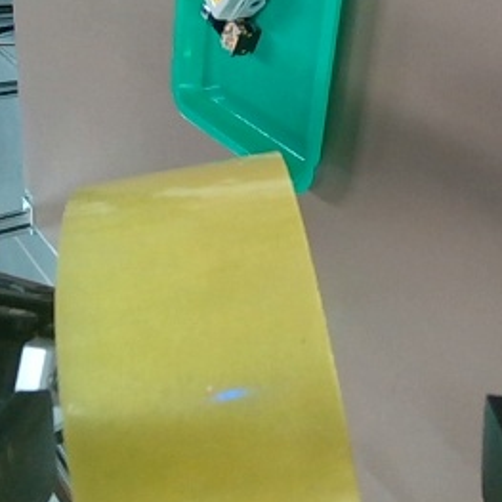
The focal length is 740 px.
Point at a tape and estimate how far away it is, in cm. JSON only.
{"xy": [209, 445], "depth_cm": 15.0}
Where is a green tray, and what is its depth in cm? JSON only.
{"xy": [258, 102], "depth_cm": 80.8}
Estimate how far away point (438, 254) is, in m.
0.647
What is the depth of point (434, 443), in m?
0.695
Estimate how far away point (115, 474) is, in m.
0.149
